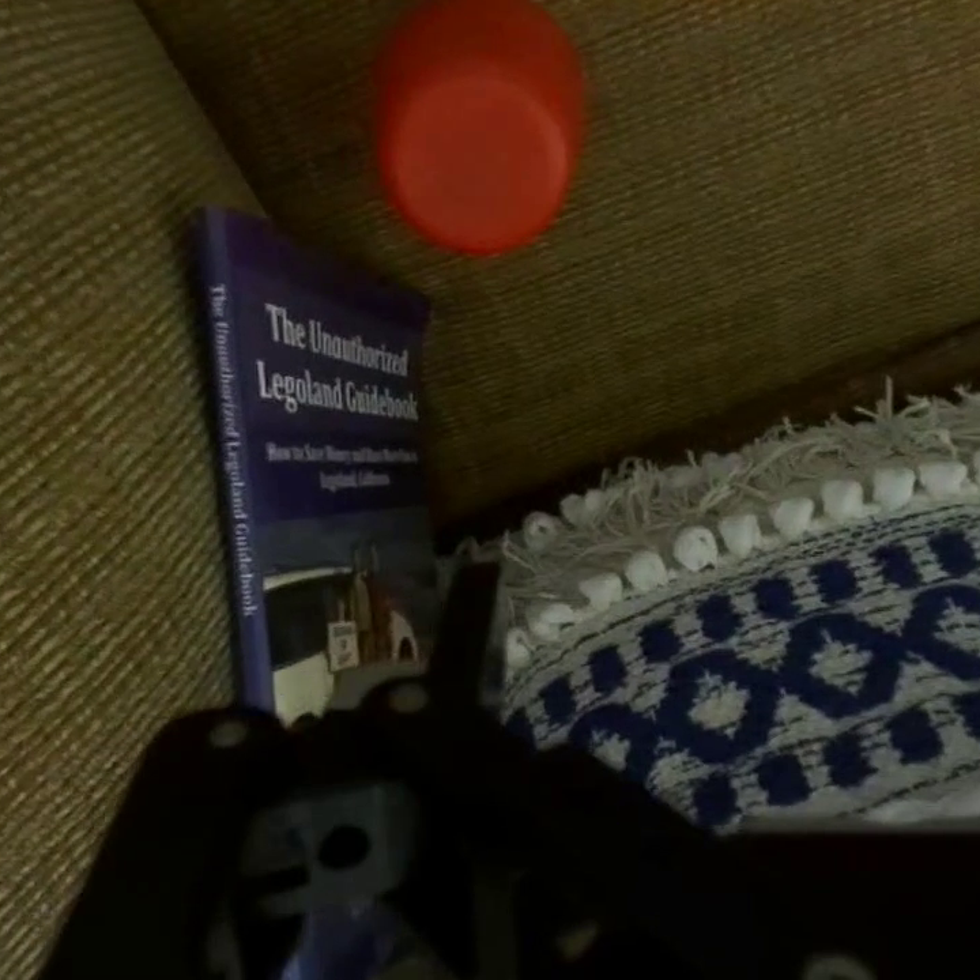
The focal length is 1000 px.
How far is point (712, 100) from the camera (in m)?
0.366
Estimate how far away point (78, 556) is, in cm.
22.0
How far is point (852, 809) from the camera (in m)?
0.297
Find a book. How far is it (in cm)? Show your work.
Position in the image: (316, 328)
Endpoints: (311, 254), (349, 686)
Size in the image = sqrt((349 - 311)^2 + (686 - 254)^2) = 434 px
True size ≈ 13.6 cm
Distance = focal length * true size / size in the image = 1000 * 13.6 / 434 = 31.3 cm
